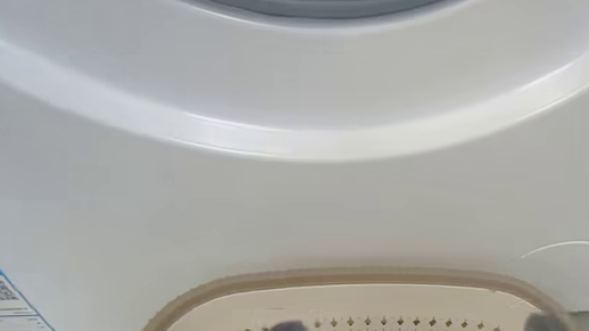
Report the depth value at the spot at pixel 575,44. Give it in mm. Approximately 278 mm.
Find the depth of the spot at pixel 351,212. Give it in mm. Looks like 358 mm.
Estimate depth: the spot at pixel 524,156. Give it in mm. 317 mm or so.
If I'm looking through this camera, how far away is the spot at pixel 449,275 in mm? The depth is 367 mm.
